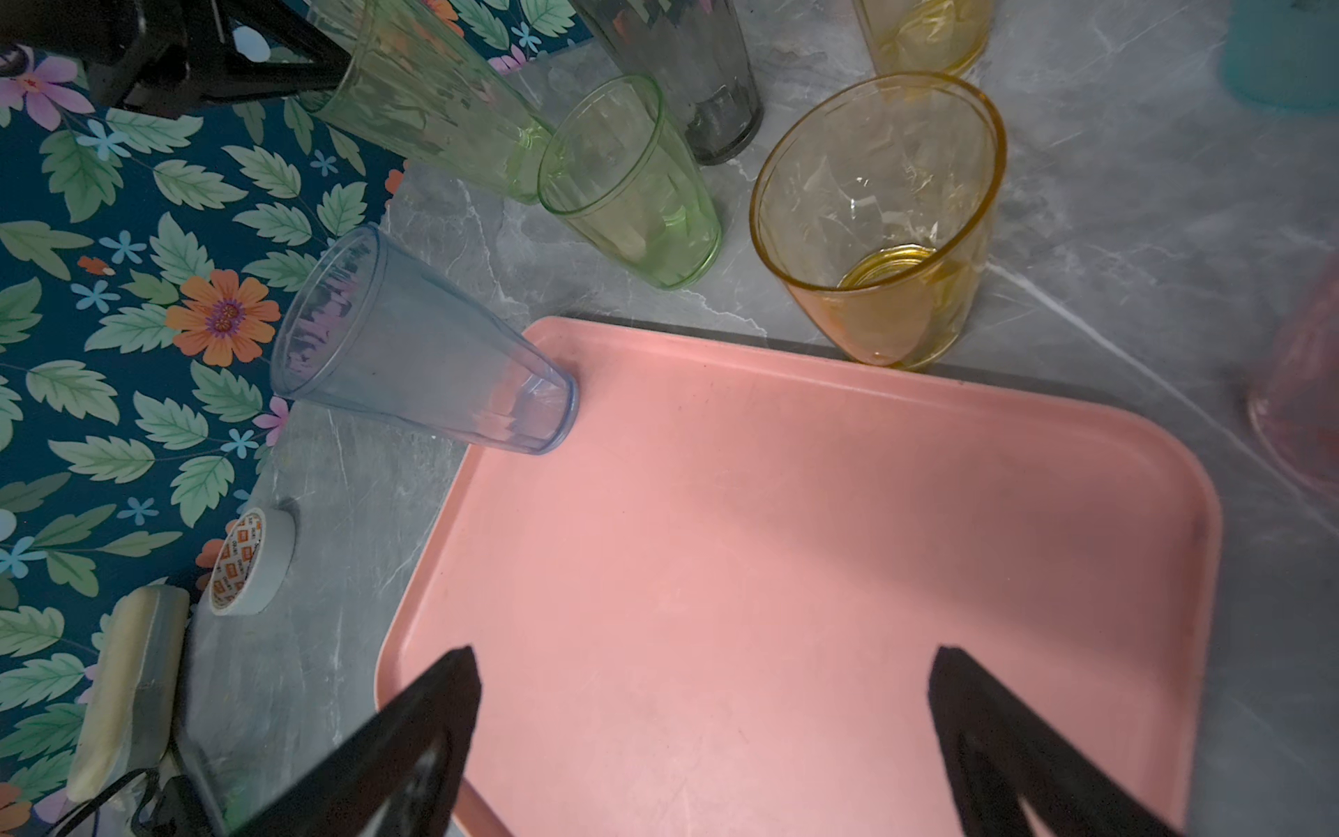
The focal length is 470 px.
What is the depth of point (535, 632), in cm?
27.4
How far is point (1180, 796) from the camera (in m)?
0.139
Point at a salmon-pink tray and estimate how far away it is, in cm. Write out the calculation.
Pixel: (704, 585)
Opposite edges: (418, 564), (1203, 666)
Apparent span = √((1203 - 418)² + (666 - 564)²) = 792 px
Actual span ≈ 40.0 cm
Distance from the camera = focal length × actual span / apparent span = 470 × 40.0 / 792 = 23.7 cm
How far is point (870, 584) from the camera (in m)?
0.200
